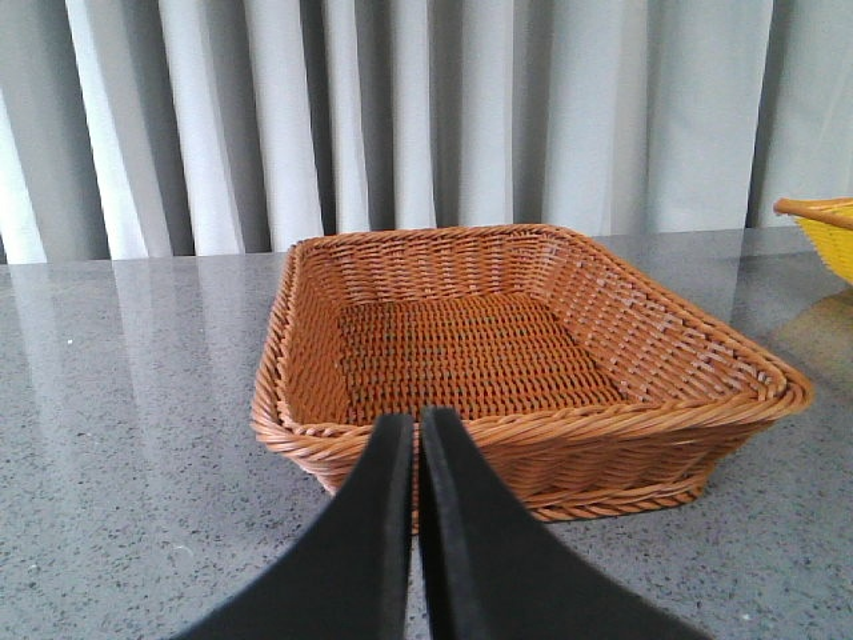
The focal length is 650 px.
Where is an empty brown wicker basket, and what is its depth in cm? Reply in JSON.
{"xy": [533, 434], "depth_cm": 24.9}
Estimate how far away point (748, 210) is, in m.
0.80
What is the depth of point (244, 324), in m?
0.54
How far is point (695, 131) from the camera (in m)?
0.76
